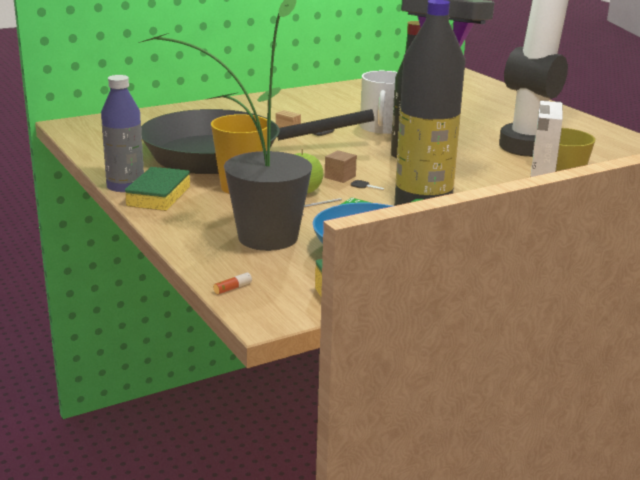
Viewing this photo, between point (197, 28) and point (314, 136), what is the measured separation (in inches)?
13.80

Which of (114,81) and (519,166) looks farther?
(519,166)

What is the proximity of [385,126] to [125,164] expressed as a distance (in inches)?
20.84

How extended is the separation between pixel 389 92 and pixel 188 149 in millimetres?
384

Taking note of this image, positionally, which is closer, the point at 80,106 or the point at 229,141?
the point at 229,141

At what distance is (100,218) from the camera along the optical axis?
6.212 feet

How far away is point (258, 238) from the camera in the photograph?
4.137ft

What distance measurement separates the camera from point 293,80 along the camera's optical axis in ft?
6.560

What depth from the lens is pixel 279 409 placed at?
208.3 centimetres

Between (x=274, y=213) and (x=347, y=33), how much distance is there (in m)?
0.896

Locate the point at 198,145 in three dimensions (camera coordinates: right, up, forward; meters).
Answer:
(-0.215, 0.167, 1.642)

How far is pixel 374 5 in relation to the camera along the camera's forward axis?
79.95 inches

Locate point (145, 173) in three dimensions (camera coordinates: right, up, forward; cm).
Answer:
(-27.1, 10.3, 144.6)

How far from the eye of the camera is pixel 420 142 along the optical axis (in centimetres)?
133.2

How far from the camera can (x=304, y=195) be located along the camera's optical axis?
125.9 cm

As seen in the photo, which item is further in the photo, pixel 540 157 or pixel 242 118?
pixel 242 118

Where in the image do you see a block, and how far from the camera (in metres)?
(340,166), 1.498 metres

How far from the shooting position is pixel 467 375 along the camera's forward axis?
0.952m
